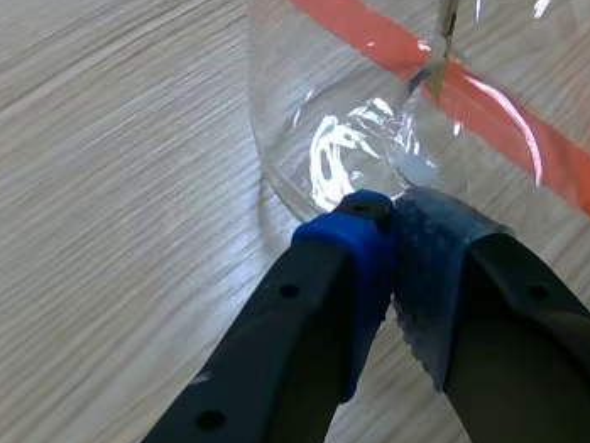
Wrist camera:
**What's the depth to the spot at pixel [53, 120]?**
0.203 meters

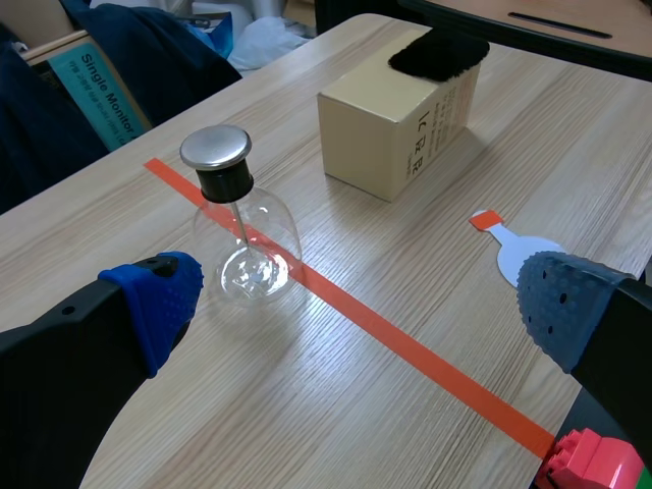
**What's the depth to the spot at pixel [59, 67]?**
0.521 meters

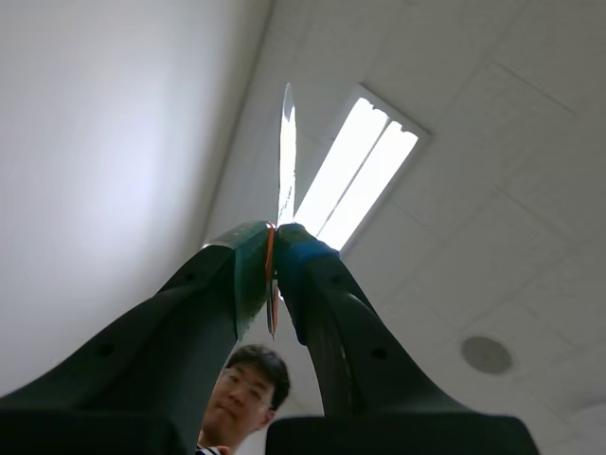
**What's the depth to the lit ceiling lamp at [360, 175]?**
1.496 meters

